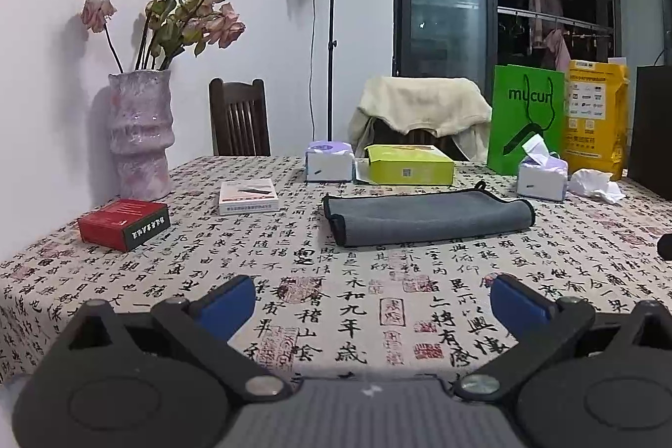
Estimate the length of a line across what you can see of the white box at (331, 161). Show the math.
True size ≈ 9.8 cm
Opposite edges: (305, 161), (353, 161)
Apparent size = 353 - 305 = 48 px
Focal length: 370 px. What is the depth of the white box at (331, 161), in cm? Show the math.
Depth = focal length * true size / apparent size = 370 * 9.8 / 48 = 75.5 cm
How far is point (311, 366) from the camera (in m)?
0.251
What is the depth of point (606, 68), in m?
0.765
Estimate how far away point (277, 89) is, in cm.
172.2
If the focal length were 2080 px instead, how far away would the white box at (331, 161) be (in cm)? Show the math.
Depth = focal length * true size / apparent size = 2080 * 9.8 / 48 = 424.7 cm
